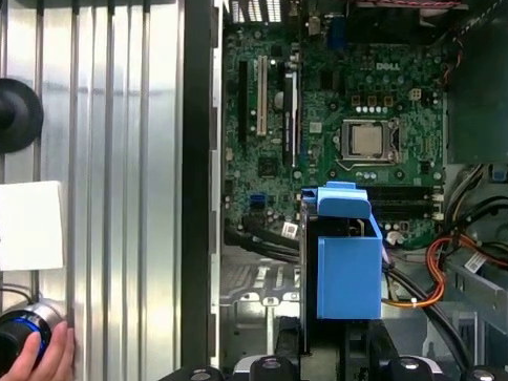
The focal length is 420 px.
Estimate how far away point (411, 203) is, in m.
0.460
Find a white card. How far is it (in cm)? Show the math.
Pixel: (28, 206)
Endpoints: (27, 183), (32, 269)
Size in the image = √((32 − 27)² + (269 − 183)²) = 86 px
True size ≈ 9.6 cm
Depth = focal length × true size ÷ size in the image = 420 × 9.6 ÷ 86 = 46.9 cm
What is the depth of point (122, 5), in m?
0.469
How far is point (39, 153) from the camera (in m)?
0.463
